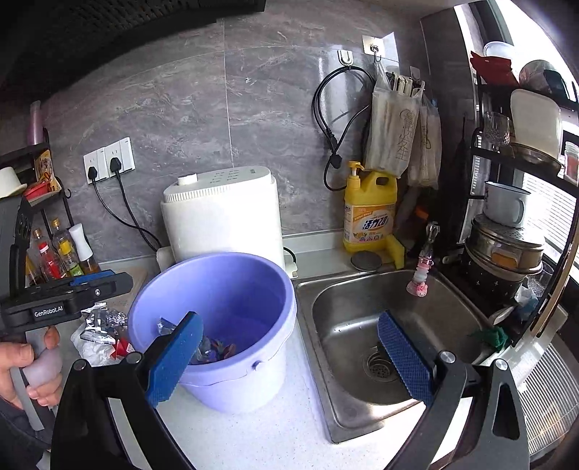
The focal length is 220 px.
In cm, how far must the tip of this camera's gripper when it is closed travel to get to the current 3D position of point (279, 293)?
13.8

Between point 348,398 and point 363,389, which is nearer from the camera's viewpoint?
point 348,398

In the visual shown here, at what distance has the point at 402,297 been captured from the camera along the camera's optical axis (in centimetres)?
54.2

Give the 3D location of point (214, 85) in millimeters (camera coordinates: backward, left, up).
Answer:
(-394, 175, 377)

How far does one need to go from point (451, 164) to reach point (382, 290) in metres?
0.395

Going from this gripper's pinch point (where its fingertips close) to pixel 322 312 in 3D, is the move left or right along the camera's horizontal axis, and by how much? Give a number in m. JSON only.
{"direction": "right", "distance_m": 0.073}

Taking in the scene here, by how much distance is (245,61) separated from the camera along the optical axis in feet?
1.234

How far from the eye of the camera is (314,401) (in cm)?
25.9

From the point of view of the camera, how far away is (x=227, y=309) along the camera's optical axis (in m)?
0.341

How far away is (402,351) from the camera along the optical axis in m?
0.079

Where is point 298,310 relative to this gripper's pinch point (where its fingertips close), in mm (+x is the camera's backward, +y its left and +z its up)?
(-299, -18, -87)

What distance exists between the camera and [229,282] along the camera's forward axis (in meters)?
0.323

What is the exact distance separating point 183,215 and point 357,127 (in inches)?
18.26

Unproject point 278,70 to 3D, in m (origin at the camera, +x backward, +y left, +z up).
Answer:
(-0.400, 0.025, 0.419)

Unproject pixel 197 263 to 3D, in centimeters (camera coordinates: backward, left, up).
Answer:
(-30.1, 13.2, -2.2)

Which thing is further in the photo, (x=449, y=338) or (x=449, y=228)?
(x=449, y=228)

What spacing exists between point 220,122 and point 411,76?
556mm

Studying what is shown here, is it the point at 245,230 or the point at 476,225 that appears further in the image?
the point at 476,225

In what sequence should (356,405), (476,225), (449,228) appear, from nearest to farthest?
(356,405) < (476,225) < (449,228)

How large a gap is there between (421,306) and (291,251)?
38.7 cm

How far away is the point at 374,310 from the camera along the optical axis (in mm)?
558

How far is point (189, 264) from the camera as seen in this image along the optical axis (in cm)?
29.5

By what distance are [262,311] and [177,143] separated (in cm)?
43.2

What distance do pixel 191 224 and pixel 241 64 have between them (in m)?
0.403

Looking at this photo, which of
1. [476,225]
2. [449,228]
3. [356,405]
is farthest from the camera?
[449,228]

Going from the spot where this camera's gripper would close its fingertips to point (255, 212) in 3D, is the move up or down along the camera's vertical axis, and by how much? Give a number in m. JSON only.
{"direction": "up", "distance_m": 0.090}

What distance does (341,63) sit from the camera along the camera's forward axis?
0.402 metres
